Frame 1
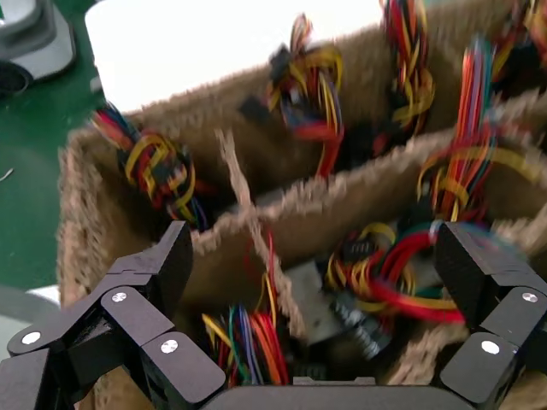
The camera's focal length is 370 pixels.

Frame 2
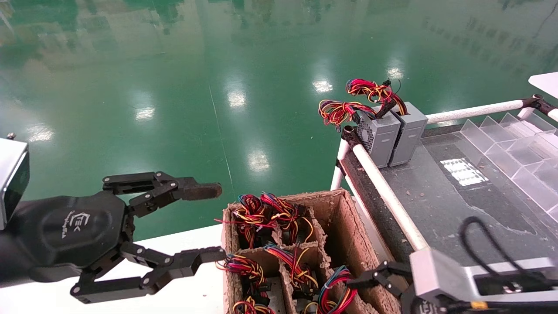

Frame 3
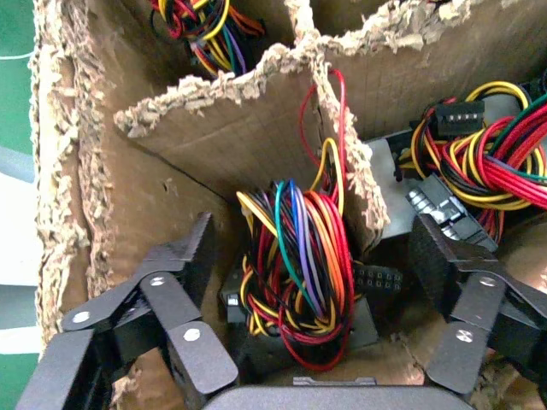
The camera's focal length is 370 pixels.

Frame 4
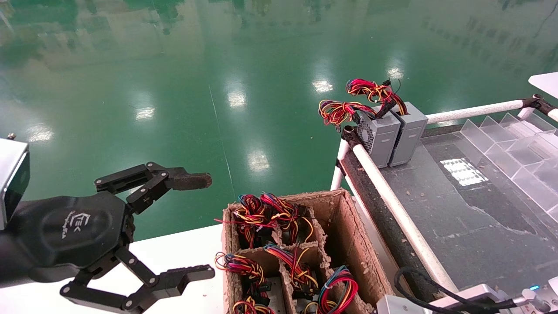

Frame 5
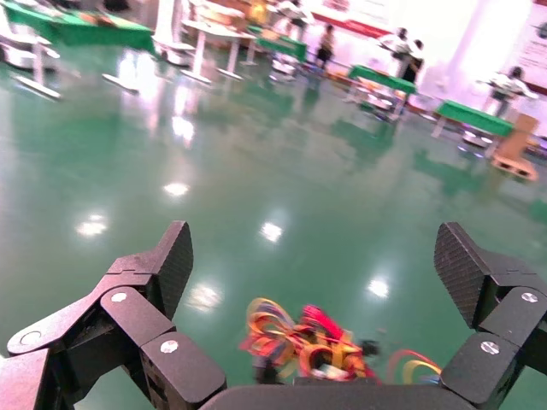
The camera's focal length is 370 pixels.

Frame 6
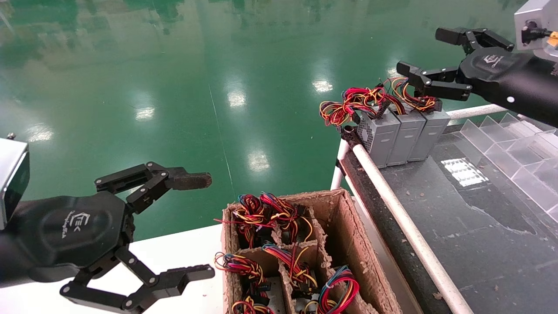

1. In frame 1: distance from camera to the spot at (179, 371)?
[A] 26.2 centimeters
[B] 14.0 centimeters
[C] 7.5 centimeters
[C] 7.5 centimeters
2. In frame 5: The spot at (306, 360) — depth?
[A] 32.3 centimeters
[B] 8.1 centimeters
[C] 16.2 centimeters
[A] 32.3 centimeters
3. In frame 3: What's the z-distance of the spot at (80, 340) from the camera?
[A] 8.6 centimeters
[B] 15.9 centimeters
[A] 8.6 centimeters
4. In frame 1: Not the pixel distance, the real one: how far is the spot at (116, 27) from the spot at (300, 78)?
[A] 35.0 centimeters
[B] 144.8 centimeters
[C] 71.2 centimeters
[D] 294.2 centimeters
[C] 71.2 centimeters
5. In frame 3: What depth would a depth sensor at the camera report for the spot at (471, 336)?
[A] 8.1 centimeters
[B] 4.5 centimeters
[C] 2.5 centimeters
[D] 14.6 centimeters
[A] 8.1 centimeters
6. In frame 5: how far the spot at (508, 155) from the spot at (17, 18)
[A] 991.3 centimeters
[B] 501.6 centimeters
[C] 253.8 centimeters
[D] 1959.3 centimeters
[B] 501.6 centimeters
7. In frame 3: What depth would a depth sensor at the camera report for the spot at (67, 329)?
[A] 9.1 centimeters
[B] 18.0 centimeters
[A] 9.1 centimeters
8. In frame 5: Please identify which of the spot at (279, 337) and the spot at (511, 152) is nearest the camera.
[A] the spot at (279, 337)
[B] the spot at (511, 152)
[A] the spot at (279, 337)
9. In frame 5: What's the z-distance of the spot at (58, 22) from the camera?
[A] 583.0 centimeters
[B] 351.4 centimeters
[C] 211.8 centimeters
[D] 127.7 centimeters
[B] 351.4 centimeters
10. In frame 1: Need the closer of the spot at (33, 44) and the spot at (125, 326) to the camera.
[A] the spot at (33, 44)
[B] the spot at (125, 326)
[B] the spot at (125, 326)
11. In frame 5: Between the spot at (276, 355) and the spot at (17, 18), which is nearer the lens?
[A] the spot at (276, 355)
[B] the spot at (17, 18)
[A] the spot at (276, 355)
